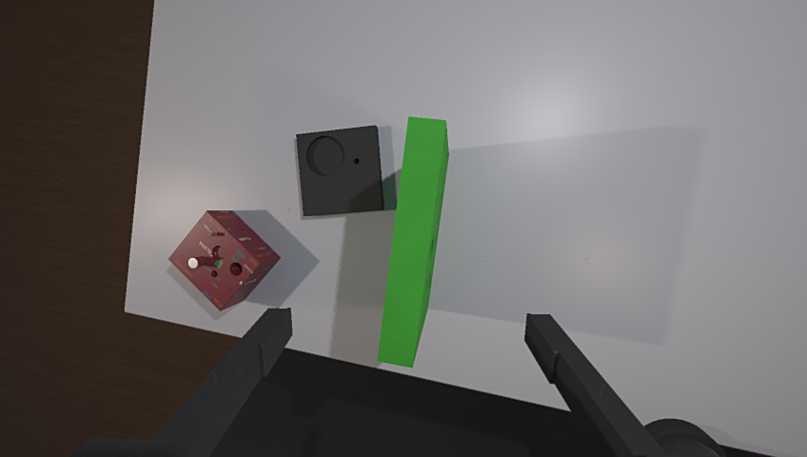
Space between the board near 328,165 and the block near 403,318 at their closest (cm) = 4.0
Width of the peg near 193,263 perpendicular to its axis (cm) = 1.1
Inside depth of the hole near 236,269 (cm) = 1.4
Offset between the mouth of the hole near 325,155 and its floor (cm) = 0.6
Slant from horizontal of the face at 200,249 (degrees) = 0
